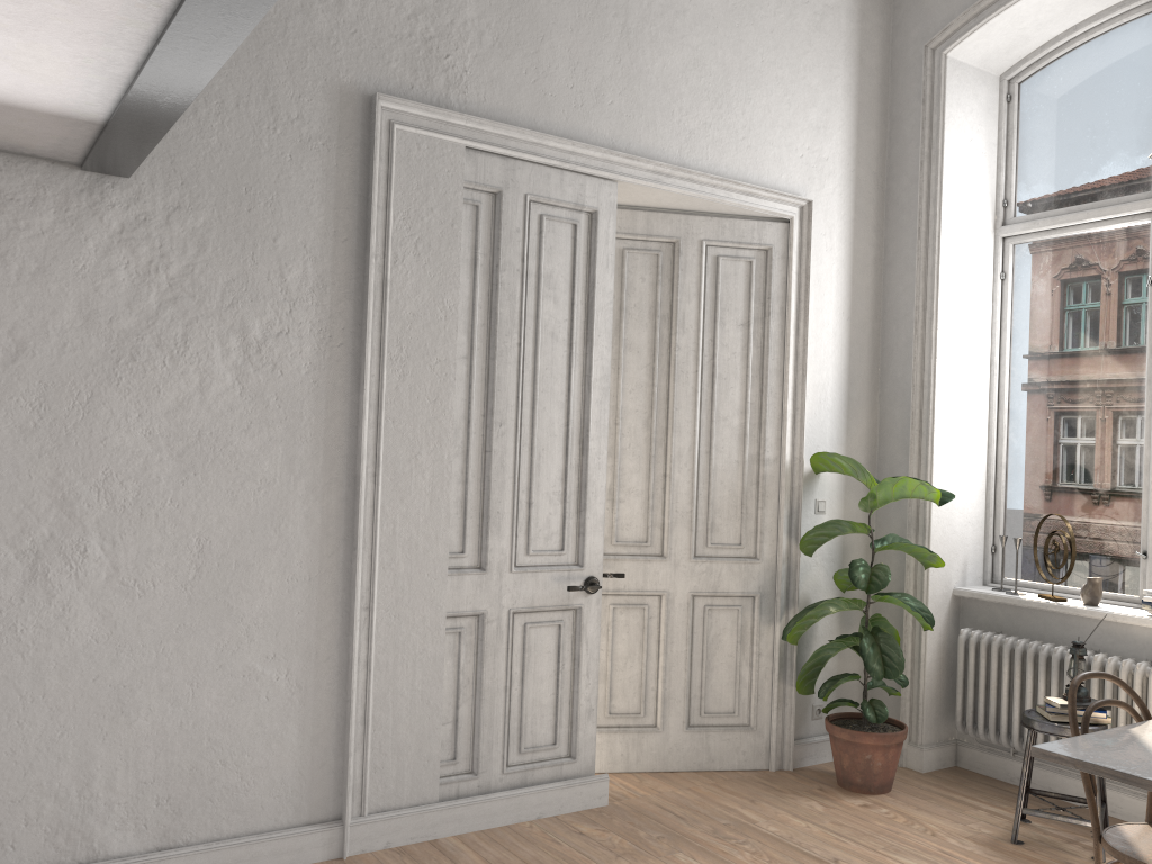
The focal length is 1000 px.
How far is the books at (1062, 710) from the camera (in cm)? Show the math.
Edges: (1037, 706), (1109, 710)
Physical size ≈ 30.9 cm
Size in pixels = sqrt((1109 - 1037)^2 + (710 - 706)^2) = 72 px
Depth = focal length * physical size / size in pixels = 1000 * 30.9 / 72 = 429.2 cm
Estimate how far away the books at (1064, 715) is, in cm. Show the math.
Edges: (1035, 710), (1111, 720)
Physical size ≈ 32.7 cm
Size in pixels = sqrt((1111 - 1035)^2 + (720 - 710)^2) = 77 px
Depth = focal length * physical size / size in pixels = 1000 * 32.7 / 77 = 424.7 cm
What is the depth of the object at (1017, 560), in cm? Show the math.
Edges: (1014, 538), (1016, 595)
Physical size ≈ 29.3 cm
Size in pixels = sqrt((1016 - 1014)^2 + (595 - 538)^2) = 57 px
Depth = focal length * physical size / size in pixels = 1000 * 29.3 / 57 = 514.0 cm
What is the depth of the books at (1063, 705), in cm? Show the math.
Edges: (1037, 707), (1109, 713)
Physical size ≈ 31.0 cm
Size in pixels = sqrt((1109 - 1037)^2 + (713 - 707)^2) = 72 px
Depth = focal length * physical size / size in pixels = 1000 * 31.0 / 72 = 430.6 cm
